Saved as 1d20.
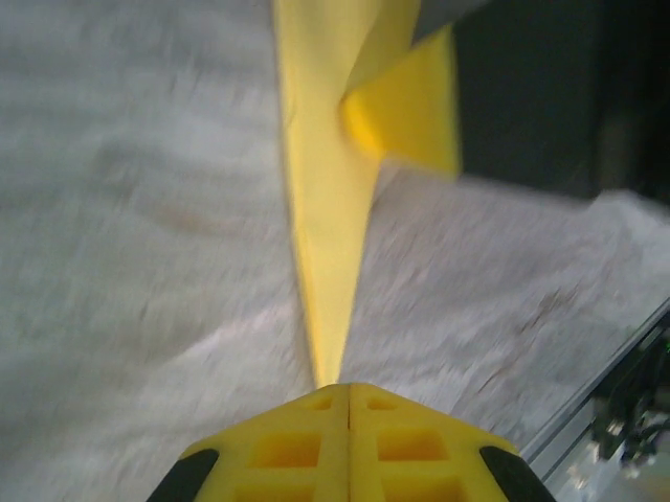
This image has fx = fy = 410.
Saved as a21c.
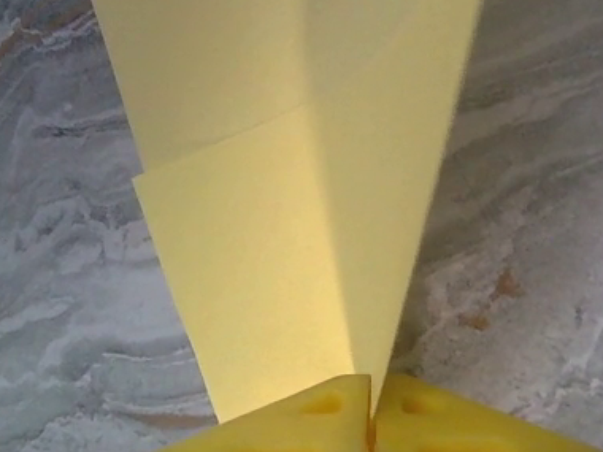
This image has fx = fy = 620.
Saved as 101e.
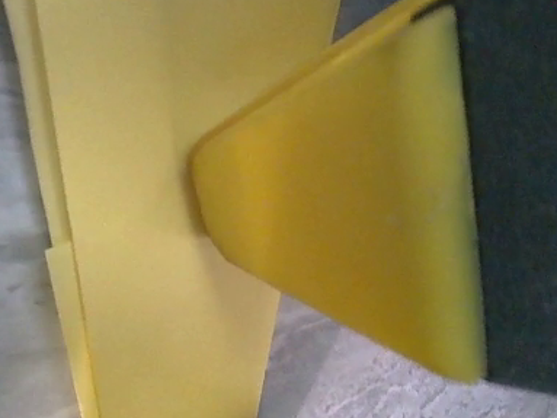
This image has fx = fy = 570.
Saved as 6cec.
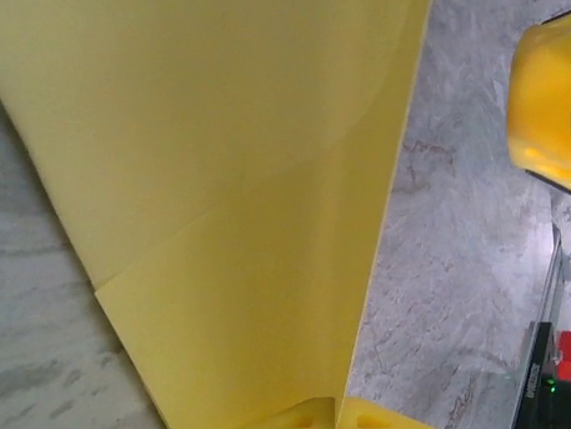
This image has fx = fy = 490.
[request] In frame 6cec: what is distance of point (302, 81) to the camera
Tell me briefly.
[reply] 0.109 m, roughly.
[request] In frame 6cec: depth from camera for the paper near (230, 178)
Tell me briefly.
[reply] That's 0.095 m.
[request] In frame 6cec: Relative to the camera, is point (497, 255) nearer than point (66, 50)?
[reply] no
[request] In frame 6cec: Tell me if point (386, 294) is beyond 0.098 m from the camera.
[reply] yes
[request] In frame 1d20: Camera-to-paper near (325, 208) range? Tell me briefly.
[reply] That's 0.129 m.
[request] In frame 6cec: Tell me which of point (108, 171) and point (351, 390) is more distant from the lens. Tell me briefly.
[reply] point (351, 390)
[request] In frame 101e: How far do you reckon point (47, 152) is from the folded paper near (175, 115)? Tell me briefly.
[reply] I'd say 0.018 m.
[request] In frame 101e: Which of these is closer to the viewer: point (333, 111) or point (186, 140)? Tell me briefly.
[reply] Point (333, 111) is nearer the lens.
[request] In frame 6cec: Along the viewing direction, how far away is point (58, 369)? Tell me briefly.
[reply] 0.067 m from the camera.
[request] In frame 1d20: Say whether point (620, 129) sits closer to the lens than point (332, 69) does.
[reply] yes
